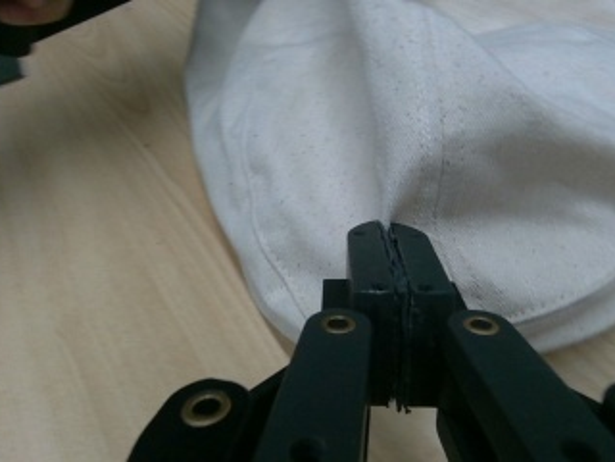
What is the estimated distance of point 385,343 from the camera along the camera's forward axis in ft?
0.253

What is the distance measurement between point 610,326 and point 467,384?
0.073 m

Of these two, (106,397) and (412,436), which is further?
(106,397)

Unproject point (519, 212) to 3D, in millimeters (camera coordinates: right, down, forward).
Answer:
(59, -5, 110)

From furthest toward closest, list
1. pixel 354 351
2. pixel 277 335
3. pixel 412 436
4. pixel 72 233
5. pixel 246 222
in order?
1. pixel 72 233
2. pixel 246 222
3. pixel 277 335
4. pixel 412 436
5. pixel 354 351

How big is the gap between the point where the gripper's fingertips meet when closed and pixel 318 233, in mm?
24

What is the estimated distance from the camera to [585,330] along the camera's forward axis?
101 millimetres

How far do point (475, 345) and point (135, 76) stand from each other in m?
0.257

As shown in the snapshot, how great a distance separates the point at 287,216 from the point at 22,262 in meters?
0.122

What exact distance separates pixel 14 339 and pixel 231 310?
0.082 metres

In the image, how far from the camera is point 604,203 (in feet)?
0.369

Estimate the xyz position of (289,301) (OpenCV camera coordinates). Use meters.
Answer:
(-0.005, 0.021, 0.126)

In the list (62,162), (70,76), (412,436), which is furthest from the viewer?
(70,76)

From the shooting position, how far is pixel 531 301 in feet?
0.318

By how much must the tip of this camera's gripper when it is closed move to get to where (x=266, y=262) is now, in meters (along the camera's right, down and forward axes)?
(-0.033, 0.002, 0.029)

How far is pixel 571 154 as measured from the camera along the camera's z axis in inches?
4.05

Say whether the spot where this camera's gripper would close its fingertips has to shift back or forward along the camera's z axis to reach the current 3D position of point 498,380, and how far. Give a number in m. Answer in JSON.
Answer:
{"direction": "back", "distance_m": 0.055}

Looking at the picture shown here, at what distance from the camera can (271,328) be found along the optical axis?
0.139 m

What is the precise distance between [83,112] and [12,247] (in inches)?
3.54

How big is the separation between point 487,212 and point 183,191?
13.3cm

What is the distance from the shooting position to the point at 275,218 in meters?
0.144

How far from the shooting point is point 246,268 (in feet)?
0.496

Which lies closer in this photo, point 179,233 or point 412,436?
point 412,436

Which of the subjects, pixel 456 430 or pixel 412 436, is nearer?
pixel 456 430

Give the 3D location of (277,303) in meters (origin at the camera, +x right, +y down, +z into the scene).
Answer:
(-0.009, 0.022, 0.128)

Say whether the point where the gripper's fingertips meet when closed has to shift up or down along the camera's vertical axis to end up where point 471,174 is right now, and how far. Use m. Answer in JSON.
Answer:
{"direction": "up", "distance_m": 0.022}

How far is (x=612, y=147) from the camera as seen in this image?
4.09 inches
